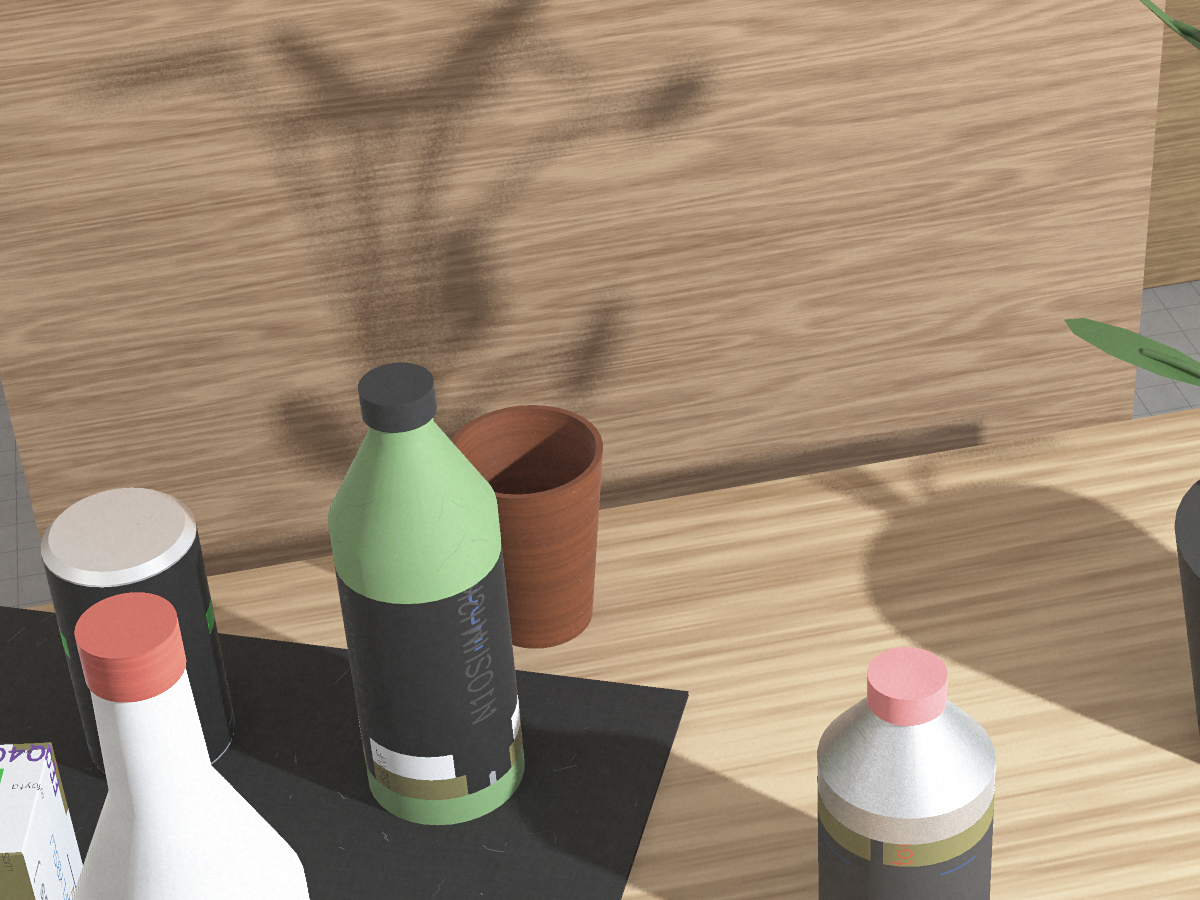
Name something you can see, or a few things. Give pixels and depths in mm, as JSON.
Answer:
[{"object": "bottle", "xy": [905, 790], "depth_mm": 938}]

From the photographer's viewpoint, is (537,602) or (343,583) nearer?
(343,583)

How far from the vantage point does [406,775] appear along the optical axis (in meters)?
1.067

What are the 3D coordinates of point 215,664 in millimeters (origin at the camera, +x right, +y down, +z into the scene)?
(-169, 94, 1098)

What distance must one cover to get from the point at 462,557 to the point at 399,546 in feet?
0.087

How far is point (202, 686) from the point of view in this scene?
109.1 centimetres

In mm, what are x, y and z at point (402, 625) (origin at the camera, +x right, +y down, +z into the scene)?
(-80, 71, 1015)

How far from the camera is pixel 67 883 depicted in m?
1.041

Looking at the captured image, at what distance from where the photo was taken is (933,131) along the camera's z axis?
156.3 centimetres

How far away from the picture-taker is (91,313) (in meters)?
1.519

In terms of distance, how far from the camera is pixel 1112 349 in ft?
3.389

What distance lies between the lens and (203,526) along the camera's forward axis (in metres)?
1.625

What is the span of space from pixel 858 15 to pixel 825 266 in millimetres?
175

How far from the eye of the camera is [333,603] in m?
1.212

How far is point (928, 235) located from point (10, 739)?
28.35 inches

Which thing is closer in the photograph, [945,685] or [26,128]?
[945,685]

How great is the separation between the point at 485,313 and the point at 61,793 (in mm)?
602

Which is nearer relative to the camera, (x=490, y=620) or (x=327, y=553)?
(x=490, y=620)
